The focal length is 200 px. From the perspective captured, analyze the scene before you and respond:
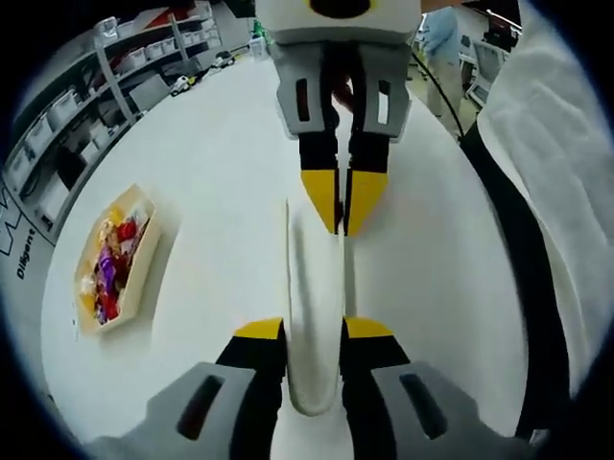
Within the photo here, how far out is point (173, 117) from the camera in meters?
0.444

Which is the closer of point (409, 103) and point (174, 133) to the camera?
point (409, 103)

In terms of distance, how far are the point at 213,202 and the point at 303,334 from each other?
0.519ft

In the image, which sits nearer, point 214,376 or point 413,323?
point 214,376

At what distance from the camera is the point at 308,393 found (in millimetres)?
99

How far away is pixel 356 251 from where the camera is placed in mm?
148

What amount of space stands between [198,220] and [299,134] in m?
0.141

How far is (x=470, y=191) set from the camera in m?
0.165

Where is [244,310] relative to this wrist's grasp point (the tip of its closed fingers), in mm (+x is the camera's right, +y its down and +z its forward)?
(-46, 9, 9)

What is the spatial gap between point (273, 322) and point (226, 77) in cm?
94.7

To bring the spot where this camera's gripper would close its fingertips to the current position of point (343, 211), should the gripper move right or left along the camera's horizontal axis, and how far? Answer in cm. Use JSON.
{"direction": "right", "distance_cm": 2.6}

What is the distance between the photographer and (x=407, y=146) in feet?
0.692

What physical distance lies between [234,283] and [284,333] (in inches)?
2.67

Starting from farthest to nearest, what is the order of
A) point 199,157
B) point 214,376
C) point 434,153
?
1. point 199,157
2. point 434,153
3. point 214,376

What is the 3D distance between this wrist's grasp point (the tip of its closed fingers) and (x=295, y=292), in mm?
16

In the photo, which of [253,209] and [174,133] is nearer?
[253,209]

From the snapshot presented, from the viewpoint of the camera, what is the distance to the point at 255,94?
1.242ft

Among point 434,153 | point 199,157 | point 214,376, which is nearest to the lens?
point 214,376

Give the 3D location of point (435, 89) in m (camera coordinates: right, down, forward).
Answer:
(1.246, -1.405, 1.379)

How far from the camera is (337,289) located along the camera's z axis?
134 millimetres

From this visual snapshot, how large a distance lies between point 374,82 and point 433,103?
7.488 feet

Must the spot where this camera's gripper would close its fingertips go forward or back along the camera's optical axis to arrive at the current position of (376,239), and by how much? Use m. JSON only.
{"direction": "forward", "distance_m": 0.028}

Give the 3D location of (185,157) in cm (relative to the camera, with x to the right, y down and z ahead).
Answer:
(-20.1, -11.5, 26.5)

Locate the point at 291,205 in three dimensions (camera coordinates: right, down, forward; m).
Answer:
(-0.018, -0.021, 0.180)

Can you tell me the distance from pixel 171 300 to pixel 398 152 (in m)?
0.278

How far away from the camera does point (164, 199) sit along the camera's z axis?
217mm

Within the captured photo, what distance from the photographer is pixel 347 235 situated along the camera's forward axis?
0.456 feet
